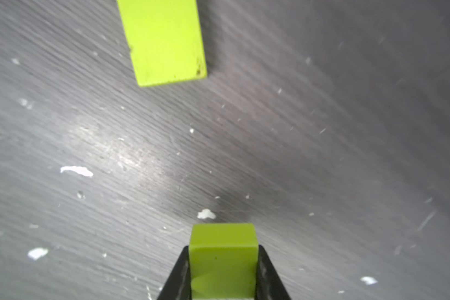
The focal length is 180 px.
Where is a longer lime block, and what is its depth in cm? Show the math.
Position in the image: (224, 244)
Opposite edges: (189, 261), (257, 261)
Span in the image = 257 - 189 = 68 px
Real span ≈ 2.9 cm
Depth = focal length · real span / span in the image = 180 · 2.9 / 68 = 7.7 cm
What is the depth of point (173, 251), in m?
0.119
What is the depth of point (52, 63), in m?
0.086
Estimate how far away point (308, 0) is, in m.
0.085
